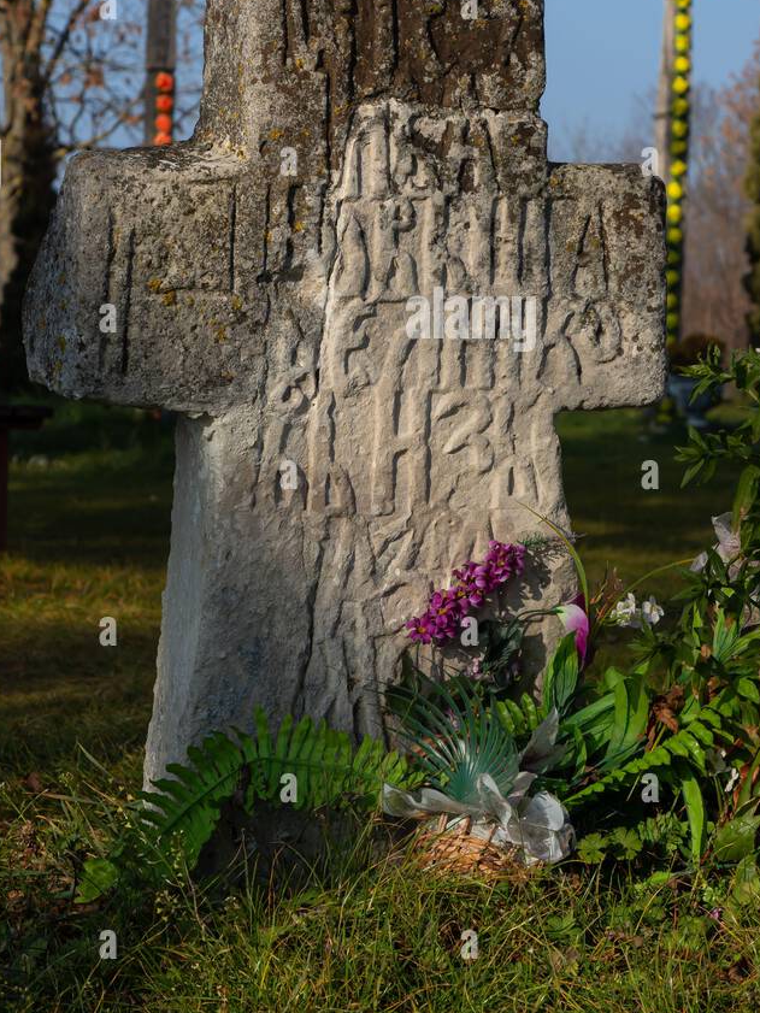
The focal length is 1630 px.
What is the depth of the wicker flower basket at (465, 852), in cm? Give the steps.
Endpoints: (413, 844), (528, 866)
Real size ≈ 25.2 cm
Apparent size = sqrt((528 - 413)^2 + (866 - 844)^2) = 117 px
Distance from the camera = focal length * real size / apparent size = 1630 * 25.2 / 117 = 351.1 cm
